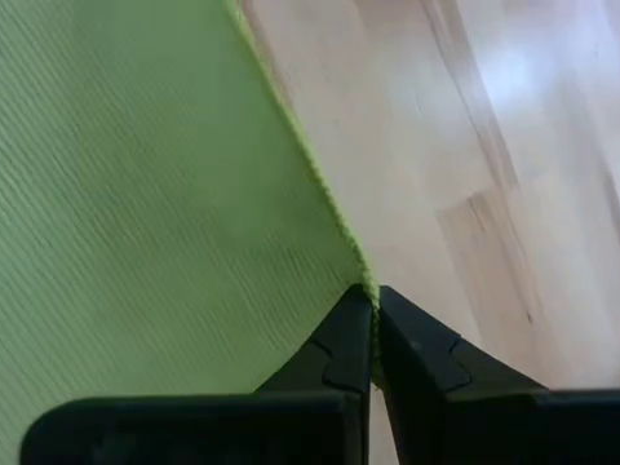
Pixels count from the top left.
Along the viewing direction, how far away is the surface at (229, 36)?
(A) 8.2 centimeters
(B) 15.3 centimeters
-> (B)
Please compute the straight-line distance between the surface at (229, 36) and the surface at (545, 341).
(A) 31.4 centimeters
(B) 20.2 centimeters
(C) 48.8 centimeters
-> (B)
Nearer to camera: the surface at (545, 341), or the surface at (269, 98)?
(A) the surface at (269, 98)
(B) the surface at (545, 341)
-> (A)
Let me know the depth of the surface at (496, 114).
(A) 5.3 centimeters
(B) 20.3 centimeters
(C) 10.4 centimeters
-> (B)
